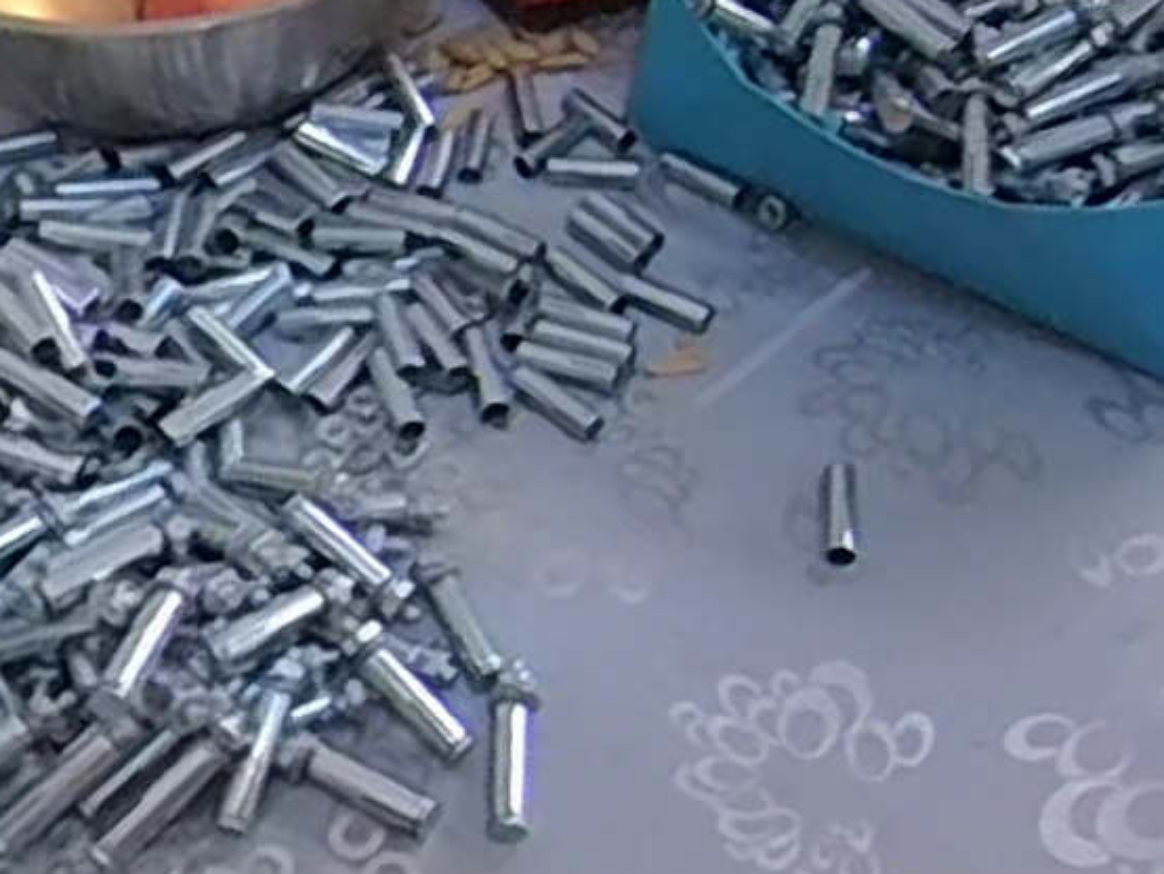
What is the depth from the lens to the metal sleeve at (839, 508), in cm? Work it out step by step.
Edge pixels: (838, 461), (840, 568)
True size across the view ≈ 3.8 cm
Apparent size = √((840 - 838)² + (568 - 461)²) = 107 px
Focal length ≈ 1680 px
Distance from the camera = focal length · true size / apparent size = 1680 · 3.8 / 107 = 59.7 cm
